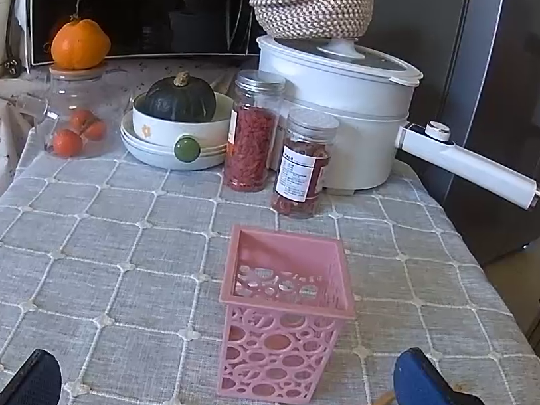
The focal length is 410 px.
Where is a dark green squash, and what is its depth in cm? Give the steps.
Location: (176, 99)
Endpoints: (143, 94), (215, 98)
Apparent size = √((215 − 143)² + (98 − 94)²) = 72 px
Real size ≈ 10.1 cm
Depth = focal length × real size ÷ apparent size = 410 × 10.1 ÷ 72 = 57.5 cm
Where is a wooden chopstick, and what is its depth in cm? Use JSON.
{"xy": [379, 404], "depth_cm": 28.1}
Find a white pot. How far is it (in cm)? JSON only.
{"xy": [364, 87], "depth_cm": 45.0}
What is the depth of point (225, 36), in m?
0.664
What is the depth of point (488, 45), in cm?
50.2
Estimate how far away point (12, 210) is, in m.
0.439
